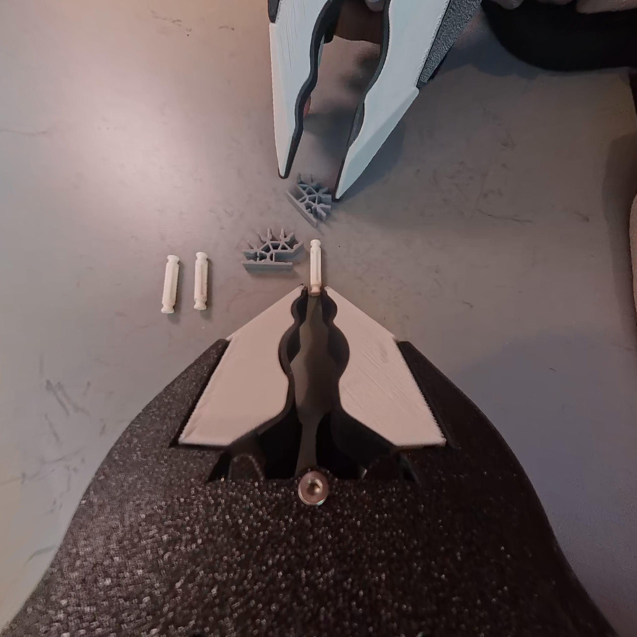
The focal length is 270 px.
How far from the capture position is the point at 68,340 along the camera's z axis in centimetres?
14.2

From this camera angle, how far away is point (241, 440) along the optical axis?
64 mm

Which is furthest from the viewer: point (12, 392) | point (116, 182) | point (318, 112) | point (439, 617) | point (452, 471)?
point (318, 112)

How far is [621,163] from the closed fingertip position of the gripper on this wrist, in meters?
0.23

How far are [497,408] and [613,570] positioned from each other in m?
0.08

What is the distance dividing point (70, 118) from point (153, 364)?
0.18 meters

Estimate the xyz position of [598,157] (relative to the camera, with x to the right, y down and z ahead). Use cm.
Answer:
(19.6, -11.3, 18.8)

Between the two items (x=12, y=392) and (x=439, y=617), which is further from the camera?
(x=12, y=392)

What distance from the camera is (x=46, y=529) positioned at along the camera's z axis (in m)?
0.12

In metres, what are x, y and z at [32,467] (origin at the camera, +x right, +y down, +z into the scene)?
(-0.136, 0.070, 0.126)

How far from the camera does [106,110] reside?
0.18 m

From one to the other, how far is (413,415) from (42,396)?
0.580 feet

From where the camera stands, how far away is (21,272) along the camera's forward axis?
150mm

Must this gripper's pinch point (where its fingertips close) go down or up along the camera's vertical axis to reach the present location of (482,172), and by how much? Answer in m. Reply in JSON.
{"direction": "up", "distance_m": 0.085}

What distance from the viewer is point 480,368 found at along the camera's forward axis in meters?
0.15

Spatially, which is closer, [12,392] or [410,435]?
[410,435]

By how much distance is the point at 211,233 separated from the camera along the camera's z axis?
162 millimetres

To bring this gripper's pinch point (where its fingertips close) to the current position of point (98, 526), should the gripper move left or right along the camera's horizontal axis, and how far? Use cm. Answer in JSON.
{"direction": "left", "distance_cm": 4.1}

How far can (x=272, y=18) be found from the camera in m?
0.12

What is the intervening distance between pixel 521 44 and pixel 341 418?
12.01 inches

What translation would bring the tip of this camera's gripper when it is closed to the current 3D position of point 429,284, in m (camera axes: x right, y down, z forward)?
(0.066, -0.006, 0.007)

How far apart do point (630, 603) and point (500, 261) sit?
0.17 meters

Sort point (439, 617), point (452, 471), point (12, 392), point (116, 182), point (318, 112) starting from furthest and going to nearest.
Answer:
point (318, 112)
point (116, 182)
point (12, 392)
point (452, 471)
point (439, 617)

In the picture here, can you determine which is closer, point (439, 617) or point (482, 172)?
point (439, 617)

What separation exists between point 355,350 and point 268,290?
0.08 meters

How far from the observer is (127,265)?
0.506ft

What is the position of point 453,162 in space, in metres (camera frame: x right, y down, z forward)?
(0.092, -0.106, 0.182)
